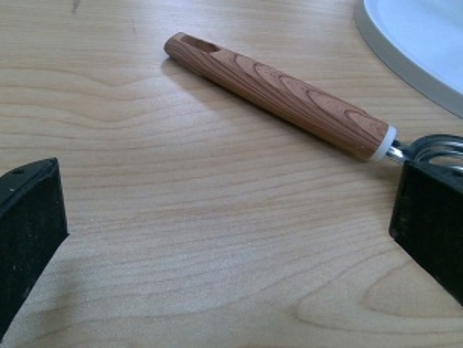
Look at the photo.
How wide is the brown wooden handle, for grasping purposes in mm? Leave out the unit.
Answer:
19
Please, the length of the brown wooden handle in mm? Leave out the unit.
Answer:
120
What's the depth to the brown wooden handle in mm? Leave out the unit.
Answer:
154
